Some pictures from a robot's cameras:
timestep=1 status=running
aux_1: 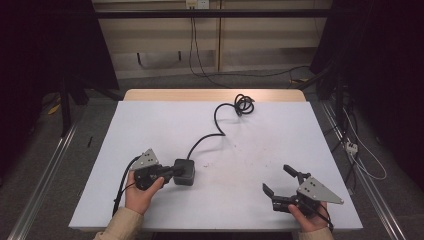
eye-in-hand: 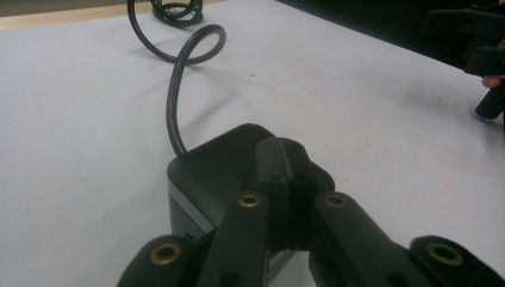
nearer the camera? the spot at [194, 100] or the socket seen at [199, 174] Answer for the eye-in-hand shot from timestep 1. the socket seen at [199, 174]
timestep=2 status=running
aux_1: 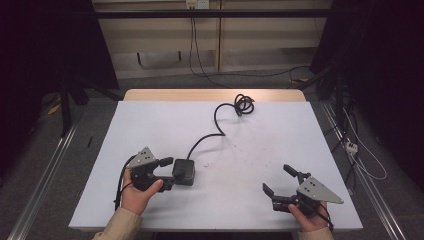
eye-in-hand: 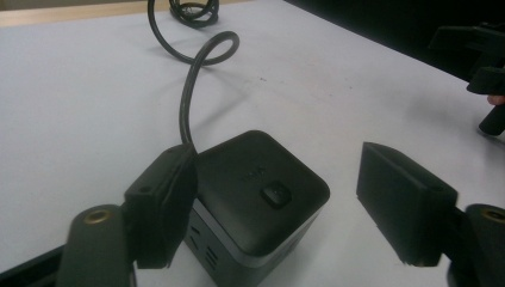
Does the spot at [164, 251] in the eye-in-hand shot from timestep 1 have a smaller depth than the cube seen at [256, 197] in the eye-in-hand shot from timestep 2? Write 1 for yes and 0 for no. 1
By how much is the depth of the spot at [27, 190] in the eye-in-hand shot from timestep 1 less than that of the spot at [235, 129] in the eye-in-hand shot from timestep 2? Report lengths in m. 0.086 metres
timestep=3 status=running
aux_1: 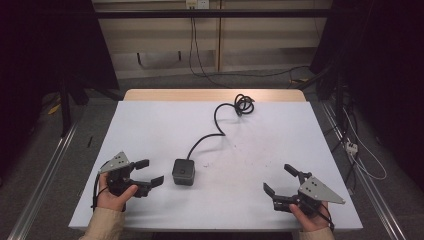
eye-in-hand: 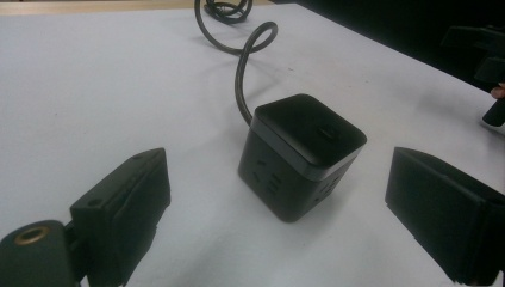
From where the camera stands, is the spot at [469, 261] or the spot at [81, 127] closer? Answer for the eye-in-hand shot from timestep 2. the spot at [469, 261]
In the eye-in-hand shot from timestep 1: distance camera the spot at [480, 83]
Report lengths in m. approximately 0.410 metres
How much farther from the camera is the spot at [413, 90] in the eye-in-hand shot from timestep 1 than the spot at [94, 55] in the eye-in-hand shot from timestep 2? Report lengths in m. 0.079 metres
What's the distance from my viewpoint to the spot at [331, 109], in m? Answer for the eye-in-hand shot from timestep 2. approximately 0.298 metres
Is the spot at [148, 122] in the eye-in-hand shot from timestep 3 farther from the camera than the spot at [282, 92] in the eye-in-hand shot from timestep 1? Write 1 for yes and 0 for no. 0
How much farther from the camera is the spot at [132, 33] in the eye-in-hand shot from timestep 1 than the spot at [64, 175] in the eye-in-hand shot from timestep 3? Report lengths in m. 0.161 metres
